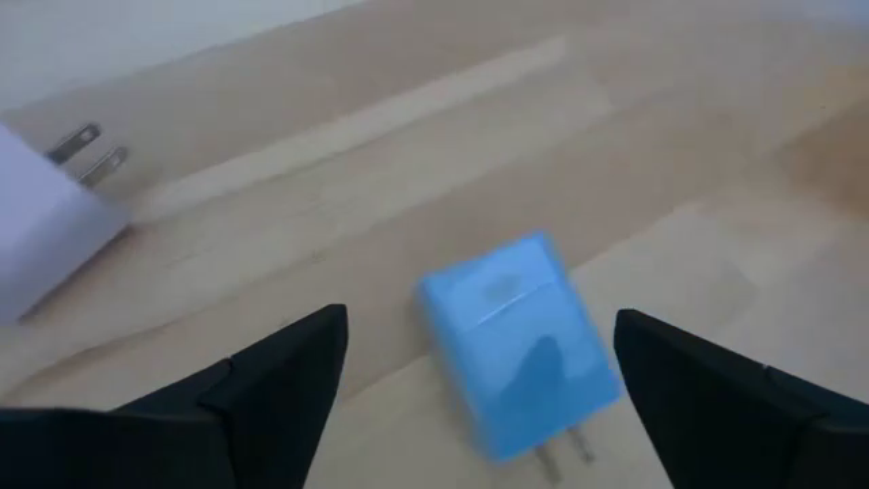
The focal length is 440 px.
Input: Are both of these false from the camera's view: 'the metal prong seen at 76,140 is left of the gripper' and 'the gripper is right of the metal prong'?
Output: no
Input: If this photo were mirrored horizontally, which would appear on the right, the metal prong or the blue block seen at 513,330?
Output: the metal prong
